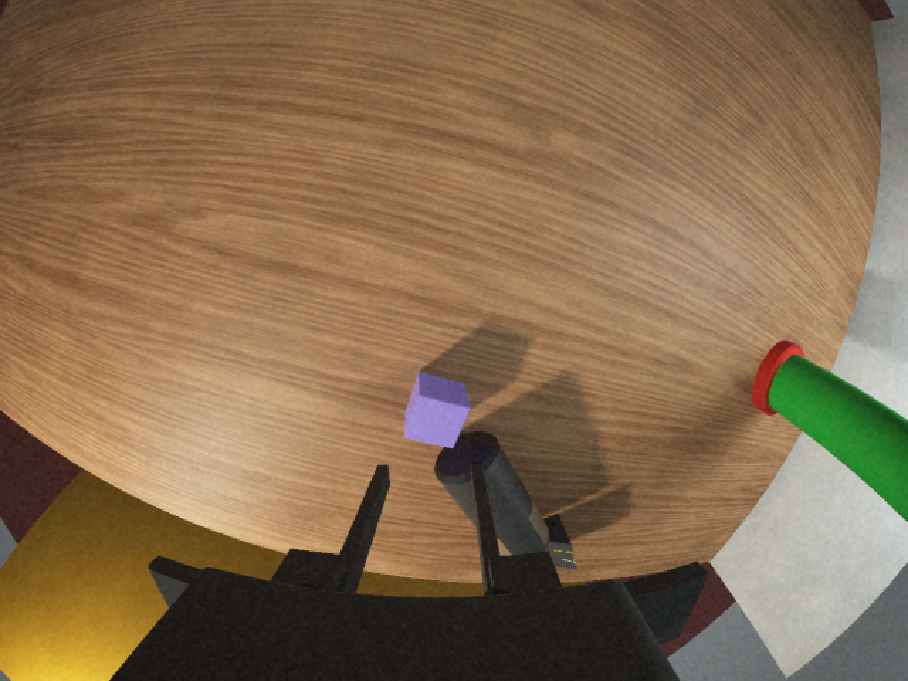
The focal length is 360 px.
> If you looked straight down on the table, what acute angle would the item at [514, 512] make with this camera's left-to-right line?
about 63°
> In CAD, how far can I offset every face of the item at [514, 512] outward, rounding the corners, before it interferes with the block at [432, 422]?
about 13 mm
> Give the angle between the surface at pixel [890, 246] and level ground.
about 90°
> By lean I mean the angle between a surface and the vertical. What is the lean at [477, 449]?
about 0°
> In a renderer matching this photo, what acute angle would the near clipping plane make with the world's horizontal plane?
about 21°
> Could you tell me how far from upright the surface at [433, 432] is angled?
about 90°
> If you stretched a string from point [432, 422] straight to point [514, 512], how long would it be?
about 101 mm
